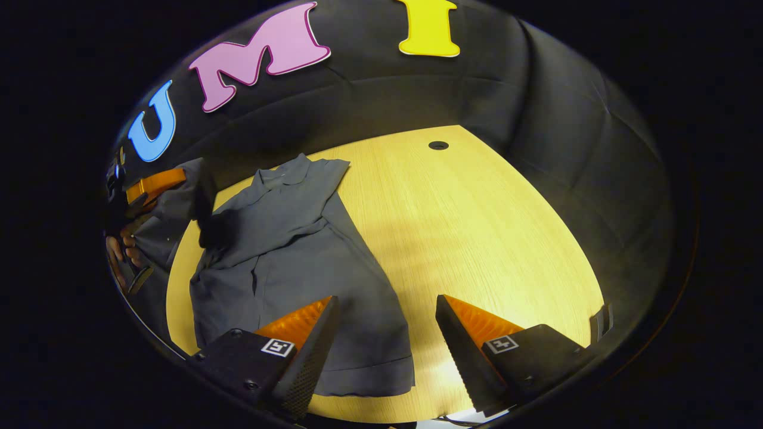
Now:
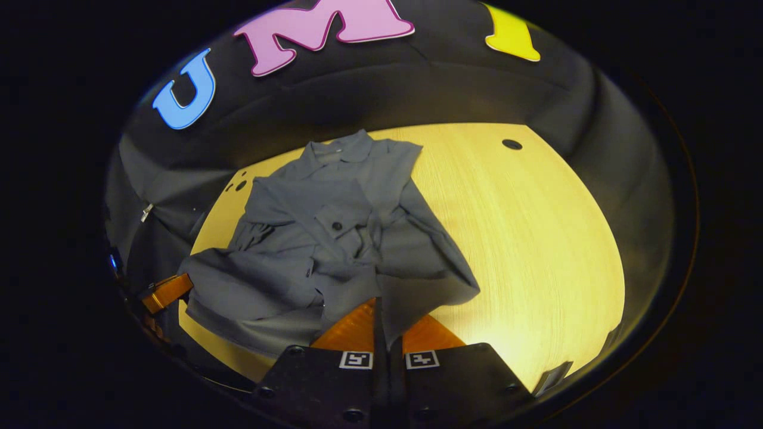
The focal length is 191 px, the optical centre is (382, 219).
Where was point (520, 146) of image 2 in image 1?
[446, 146]
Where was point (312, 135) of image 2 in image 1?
[264, 162]
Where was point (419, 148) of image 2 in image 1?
[347, 163]
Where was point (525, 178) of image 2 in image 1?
[447, 175]
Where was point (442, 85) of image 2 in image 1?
[365, 101]
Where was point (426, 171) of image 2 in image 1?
[351, 183]
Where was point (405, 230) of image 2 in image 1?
[325, 238]
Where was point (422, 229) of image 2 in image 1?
[338, 235]
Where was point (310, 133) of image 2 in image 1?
[261, 160]
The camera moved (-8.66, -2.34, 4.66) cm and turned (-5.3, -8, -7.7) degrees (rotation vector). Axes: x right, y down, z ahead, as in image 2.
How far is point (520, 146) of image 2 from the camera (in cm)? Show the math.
In image 1: (446, 146)
Lens distortion: too large to triangulate
Estimated depth ≈ 36.8 cm
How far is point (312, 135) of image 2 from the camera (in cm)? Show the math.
In image 1: (264, 162)
Lens distortion: too large to triangulate
Estimated depth ≈ 50.3 cm
